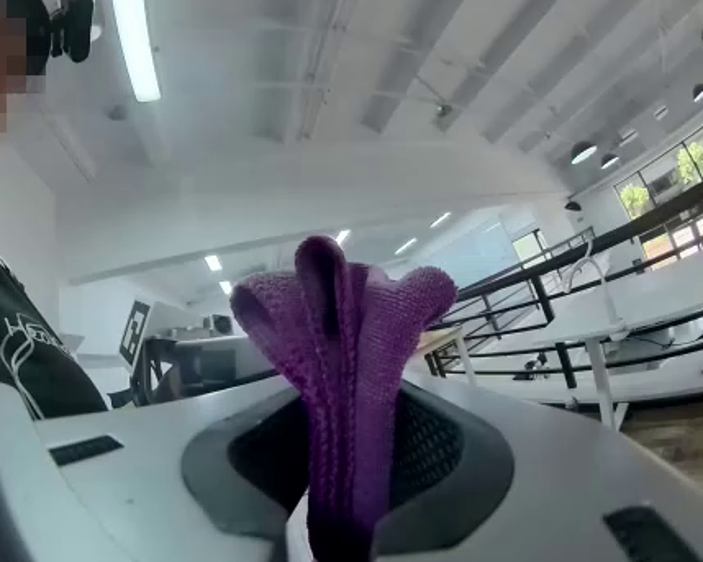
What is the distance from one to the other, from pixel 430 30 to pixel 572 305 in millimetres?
2989

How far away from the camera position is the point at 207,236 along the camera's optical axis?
2341 millimetres

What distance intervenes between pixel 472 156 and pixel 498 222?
260.0 cm

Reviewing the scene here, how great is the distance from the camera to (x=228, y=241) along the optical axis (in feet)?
7.937

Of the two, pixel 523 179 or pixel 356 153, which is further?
pixel 523 179

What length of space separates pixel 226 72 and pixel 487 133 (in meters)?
5.002

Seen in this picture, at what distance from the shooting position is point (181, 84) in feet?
5.042

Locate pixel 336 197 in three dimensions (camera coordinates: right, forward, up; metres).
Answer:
(-0.189, 2.999, 1.053)

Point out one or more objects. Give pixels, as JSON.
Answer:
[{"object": "cloth", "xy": [346, 328]}]

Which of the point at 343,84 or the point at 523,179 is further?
the point at 523,179

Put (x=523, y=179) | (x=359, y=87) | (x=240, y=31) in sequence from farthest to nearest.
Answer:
(x=523, y=179)
(x=359, y=87)
(x=240, y=31)

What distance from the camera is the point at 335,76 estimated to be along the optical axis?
7.139ft

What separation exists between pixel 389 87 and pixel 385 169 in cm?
114.4

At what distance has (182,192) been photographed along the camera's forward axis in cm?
227.2

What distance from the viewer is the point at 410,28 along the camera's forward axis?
183.4 cm

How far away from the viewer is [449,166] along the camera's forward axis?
3859 mm

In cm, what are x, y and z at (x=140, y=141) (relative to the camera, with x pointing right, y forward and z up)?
(-214.0, 178.9, 132.7)

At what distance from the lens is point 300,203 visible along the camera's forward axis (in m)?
2.789
